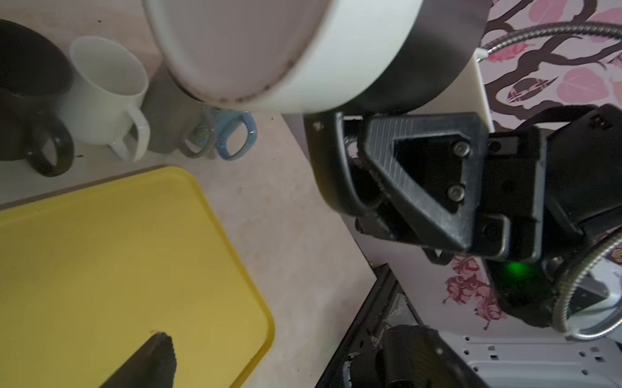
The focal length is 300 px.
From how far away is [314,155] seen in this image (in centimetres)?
10.9

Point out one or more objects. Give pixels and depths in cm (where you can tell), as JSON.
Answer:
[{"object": "plain white mug", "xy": [108, 84]}, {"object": "black mug", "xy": [7, 89]}, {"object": "flat white underside", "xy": [251, 14], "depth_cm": 6.5}, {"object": "grey mug", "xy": [166, 117], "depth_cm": 37.1}, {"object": "blue handle", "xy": [234, 138]}]

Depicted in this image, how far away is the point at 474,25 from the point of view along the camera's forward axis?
4.25 inches

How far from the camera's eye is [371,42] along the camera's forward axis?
68 millimetres

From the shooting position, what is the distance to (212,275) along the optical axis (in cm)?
39.9

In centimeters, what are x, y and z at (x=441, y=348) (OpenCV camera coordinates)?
(3.5, 3.9, 8.7)

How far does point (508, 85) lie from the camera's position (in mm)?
584

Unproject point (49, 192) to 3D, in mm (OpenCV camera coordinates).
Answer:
(-275, -2, 299)

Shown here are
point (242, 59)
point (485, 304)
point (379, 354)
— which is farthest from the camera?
point (485, 304)

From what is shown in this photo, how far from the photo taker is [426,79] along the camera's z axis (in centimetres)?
11.1

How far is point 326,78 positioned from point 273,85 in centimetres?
1.3

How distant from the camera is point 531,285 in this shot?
0.783ft

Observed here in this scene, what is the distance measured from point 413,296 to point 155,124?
0.688m

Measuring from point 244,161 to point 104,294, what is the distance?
0.313 metres

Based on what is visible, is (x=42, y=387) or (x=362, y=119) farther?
(x=42, y=387)

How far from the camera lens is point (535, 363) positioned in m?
0.381

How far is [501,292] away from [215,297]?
0.308 meters

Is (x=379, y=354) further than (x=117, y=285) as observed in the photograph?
Yes
